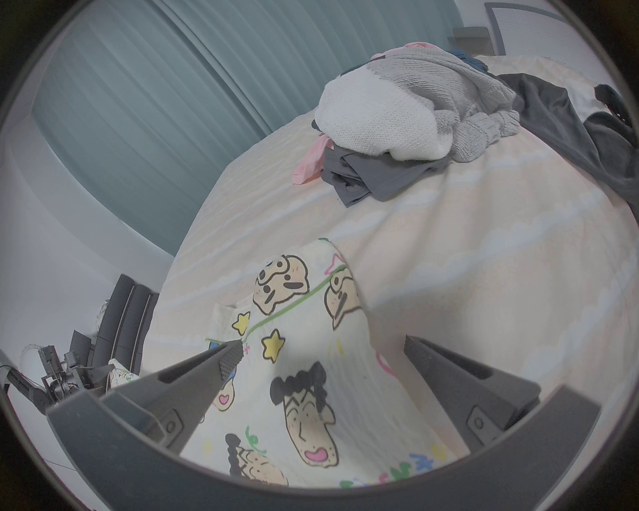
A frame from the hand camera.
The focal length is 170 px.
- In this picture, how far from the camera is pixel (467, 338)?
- Approximately 6.9 cm.
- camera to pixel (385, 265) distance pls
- Its depth is about 11.9 cm.
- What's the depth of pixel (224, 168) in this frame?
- It's 111.6 cm away.
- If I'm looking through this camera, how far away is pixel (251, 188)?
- Somewhere near 36.7 cm.
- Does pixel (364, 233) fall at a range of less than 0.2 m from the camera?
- Yes
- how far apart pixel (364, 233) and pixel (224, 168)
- I'd say 138.7 cm.
